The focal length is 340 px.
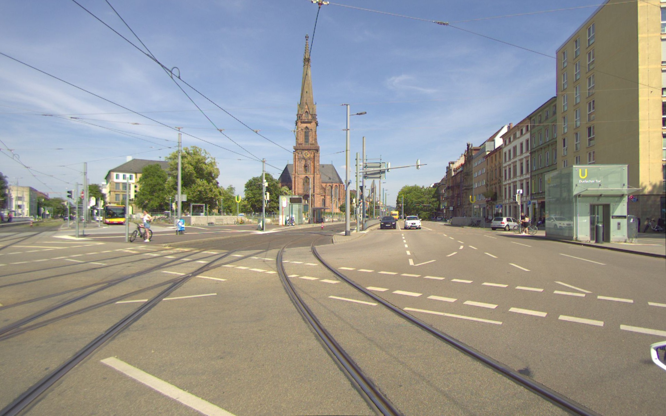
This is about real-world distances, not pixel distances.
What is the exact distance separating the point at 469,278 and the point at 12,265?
1263 centimetres

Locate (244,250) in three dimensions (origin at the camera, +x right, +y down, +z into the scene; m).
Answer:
(-3.68, 1.57, 13.81)

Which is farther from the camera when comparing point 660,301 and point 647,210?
point 647,210

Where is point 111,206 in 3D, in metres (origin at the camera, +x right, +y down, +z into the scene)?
(-33.85, -0.54, 51.72)

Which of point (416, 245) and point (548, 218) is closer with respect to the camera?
point (416, 245)

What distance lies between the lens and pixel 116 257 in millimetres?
11806

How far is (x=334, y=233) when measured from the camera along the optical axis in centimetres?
2270

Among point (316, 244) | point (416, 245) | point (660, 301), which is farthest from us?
point (316, 244)

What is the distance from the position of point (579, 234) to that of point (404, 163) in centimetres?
1449

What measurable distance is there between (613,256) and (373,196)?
1672 inches

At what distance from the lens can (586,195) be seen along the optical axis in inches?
775

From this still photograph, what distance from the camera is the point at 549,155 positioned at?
47.6 m

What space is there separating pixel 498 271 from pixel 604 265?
3999mm

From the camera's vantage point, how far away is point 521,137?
57.9 metres

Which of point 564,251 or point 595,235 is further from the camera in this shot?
point 595,235

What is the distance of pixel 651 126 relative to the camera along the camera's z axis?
30.4 m

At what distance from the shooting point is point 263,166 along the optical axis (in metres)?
36.3

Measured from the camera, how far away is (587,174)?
19664mm

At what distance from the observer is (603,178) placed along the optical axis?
19.5m

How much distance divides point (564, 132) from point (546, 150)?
566 centimetres

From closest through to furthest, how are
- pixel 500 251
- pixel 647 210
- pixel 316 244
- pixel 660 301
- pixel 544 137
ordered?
pixel 660 301 → pixel 500 251 → pixel 316 244 → pixel 647 210 → pixel 544 137

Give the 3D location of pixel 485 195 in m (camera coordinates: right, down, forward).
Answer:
(33.17, -3.20, 75.34)

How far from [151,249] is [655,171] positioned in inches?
1566
